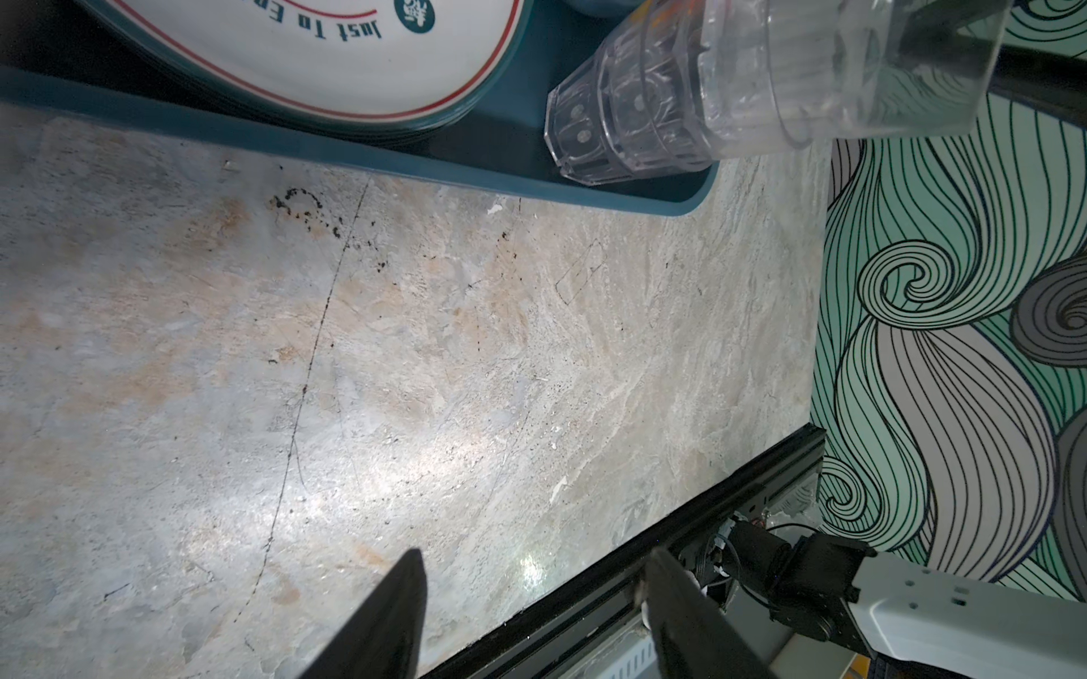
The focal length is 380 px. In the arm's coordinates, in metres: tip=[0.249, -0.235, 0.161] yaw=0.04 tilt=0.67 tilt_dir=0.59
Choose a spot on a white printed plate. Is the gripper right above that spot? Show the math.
White printed plate: at (371, 64)
Spot straight below the gripper: (380, 413)
Error right in the image: about -0.005 m
Error up in the image: about 0.157 m
Image right, in the arm's axes = (cos(yaw), sin(yaw)) = (cos(0.04), sin(0.04)) = (0.999, 0.040)
Image up, in the arm's axes = (-sin(yaw), cos(yaw)) = (-0.040, 0.999)
Move = error right * image right + error up * image up = -0.005 * (0.999, 0.040) + 0.157 * (-0.040, 0.999) = (-0.011, 0.157) m
New position = tip + move = (0.249, -0.235) + (-0.011, 0.157) = (0.238, -0.078) m
Length of the move = sqrt((-0.011)^2 + 0.157^2) = 0.157 m
Lined up (within 0.02 m)? 0.157 >= 0.02, so no
